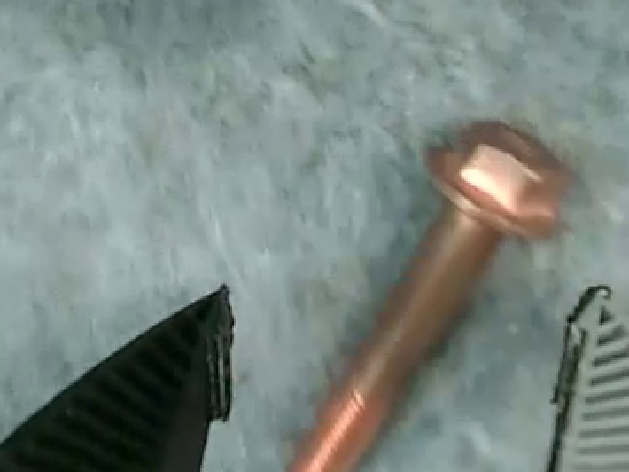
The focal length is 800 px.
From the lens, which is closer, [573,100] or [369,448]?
[573,100]

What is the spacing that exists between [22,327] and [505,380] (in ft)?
0.285

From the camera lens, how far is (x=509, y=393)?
0.142 m

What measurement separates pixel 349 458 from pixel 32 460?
0.068m

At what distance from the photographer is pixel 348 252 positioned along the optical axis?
0.134 m

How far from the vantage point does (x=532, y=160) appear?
12.0 cm

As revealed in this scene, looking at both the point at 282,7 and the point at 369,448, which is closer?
the point at 282,7

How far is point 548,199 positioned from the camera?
0.394 ft

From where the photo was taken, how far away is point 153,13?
121mm

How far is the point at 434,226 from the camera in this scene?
0.130 m

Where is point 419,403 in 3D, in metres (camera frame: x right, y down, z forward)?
(0.018, 0.030, 0.145)

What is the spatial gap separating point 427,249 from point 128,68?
0.056 metres

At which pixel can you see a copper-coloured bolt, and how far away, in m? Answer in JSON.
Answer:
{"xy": [431, 281], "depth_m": 0.130}

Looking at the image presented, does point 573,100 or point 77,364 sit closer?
point 573,100

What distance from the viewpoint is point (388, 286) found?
0.136m

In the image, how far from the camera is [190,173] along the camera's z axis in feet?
0.430

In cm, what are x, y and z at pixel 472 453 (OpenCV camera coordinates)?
(2.8, 3.9, 14.8)
